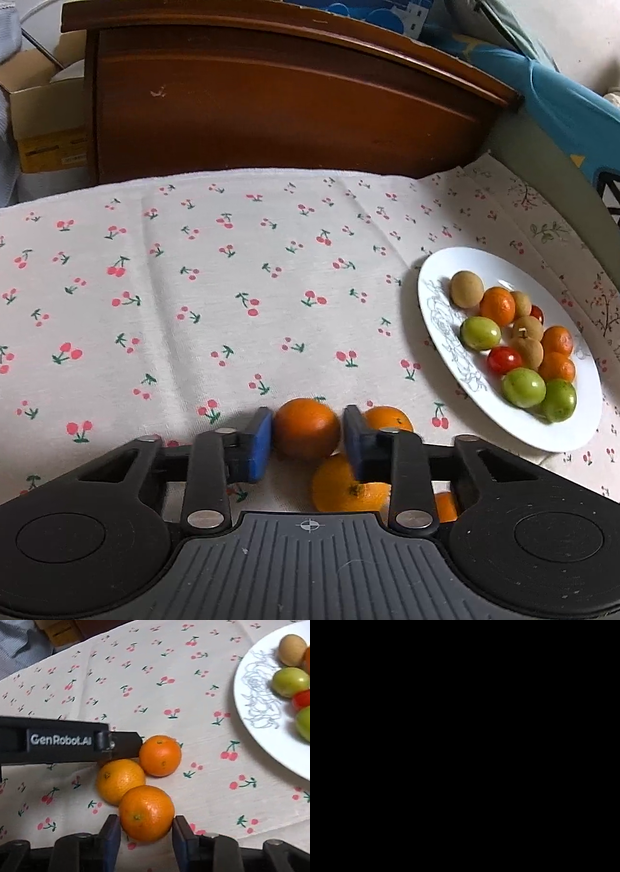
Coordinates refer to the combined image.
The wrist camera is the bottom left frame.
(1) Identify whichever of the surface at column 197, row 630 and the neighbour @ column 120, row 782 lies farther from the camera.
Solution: The surface at column 197, row 630.
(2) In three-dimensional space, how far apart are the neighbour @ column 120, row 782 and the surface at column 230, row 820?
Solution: 77 millimetres.
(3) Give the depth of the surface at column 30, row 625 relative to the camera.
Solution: 586 millimetres.
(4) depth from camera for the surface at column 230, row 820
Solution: 175 millimetres.
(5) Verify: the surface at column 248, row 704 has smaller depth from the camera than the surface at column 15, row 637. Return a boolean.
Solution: True
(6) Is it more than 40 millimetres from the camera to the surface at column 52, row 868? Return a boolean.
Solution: True
